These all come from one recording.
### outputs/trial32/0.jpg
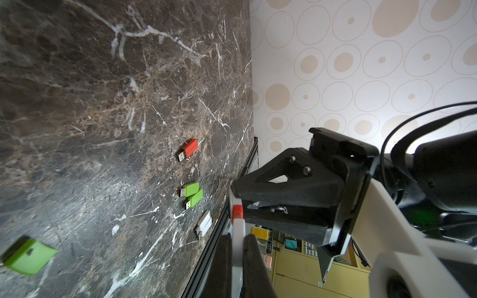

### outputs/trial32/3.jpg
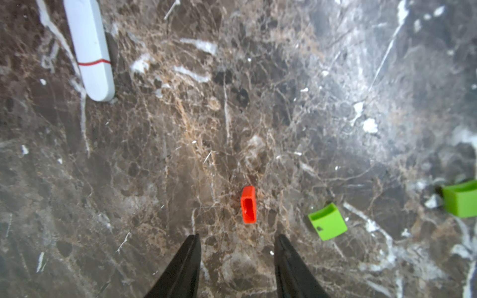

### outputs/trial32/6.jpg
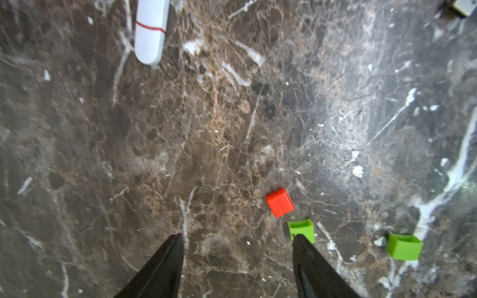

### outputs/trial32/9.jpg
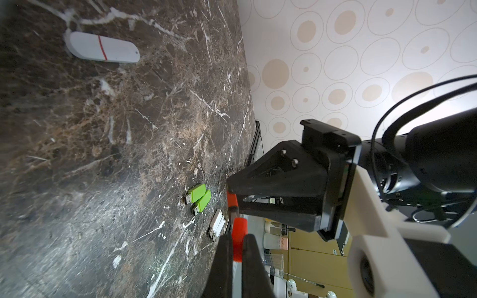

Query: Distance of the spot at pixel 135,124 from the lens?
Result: 0.175m
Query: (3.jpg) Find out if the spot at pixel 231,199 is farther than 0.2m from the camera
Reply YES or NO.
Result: NO
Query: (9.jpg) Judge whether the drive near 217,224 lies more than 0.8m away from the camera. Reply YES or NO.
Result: NO
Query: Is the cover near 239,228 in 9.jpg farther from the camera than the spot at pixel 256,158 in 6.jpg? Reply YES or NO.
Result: NO
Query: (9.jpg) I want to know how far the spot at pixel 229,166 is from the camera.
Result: 0.424m
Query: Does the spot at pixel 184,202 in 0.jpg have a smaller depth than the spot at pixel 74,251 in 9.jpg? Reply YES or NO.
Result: NO
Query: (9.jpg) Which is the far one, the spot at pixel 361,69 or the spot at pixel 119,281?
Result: The spot at pixel 361,69
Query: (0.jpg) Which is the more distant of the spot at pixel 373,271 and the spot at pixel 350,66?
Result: The spot at pixel 350,66
